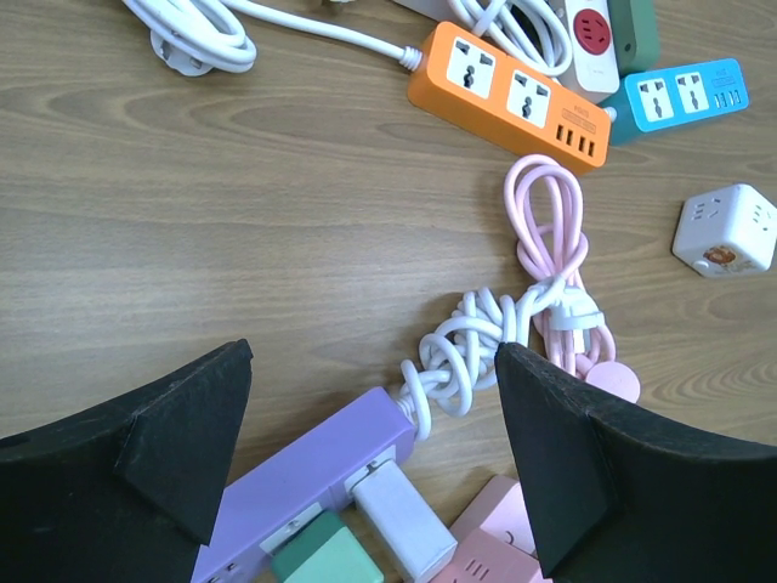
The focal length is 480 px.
How far does the white adapter seen at (726, 230) sit to either side of the jaws? (Unit: centimeters)
Answer:
Right: 27.8 centimeters
Estimate the camera's range to the plug seen at (419, 541). (Unit: centimeters)
Answer:
24.0 centimeters
How far left or right of the fingertips is the plug seen at (419, 541)? (Unit: centimeters)
Answer:
Right: 2.0 centimeters
Distance the end effector must still advance to draw level with the white adapter seen at (726, 230)? (Unit: centimeters)
Answer:
20.1 centimeters
